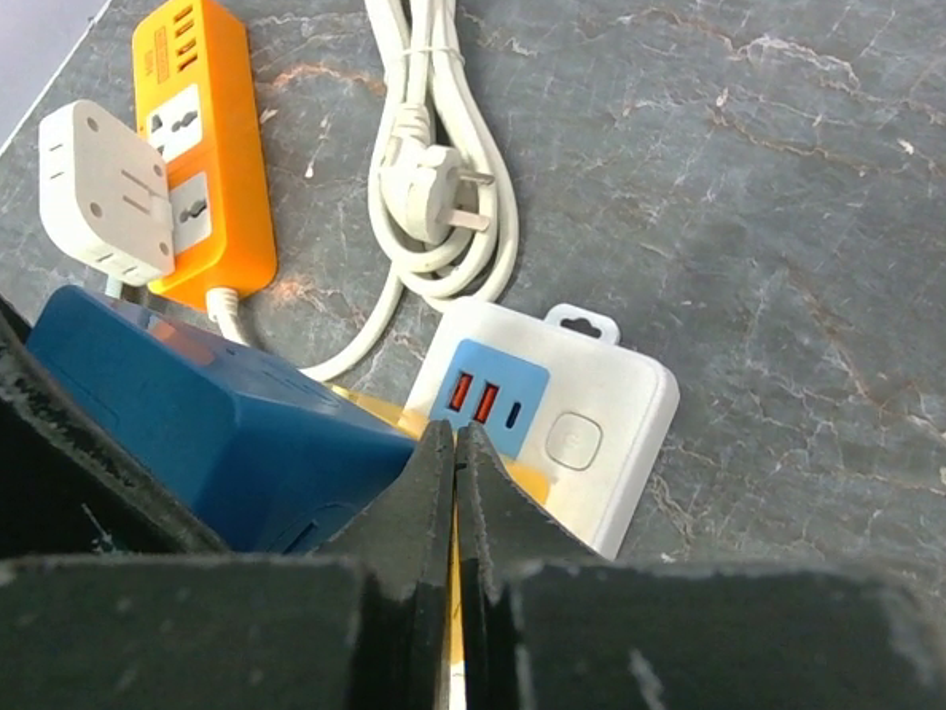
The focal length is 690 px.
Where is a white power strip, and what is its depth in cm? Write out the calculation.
Position in the image: (574, 398)
Opposite edges: (445, 315), (649, 470)
Apparent size = √((649 − 445)² + (470 − 315)²) = 256 px
Physical size ≈ 8.2 cm
Distance from the camera = focal length × physical size / apparent size = 690 × 8.2 / 256 = 22.1 cm
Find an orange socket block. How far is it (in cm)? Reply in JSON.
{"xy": [188, 43], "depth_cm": 32.7}
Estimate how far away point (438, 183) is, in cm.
23.8
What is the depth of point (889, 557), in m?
0.186
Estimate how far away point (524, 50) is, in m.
0.277
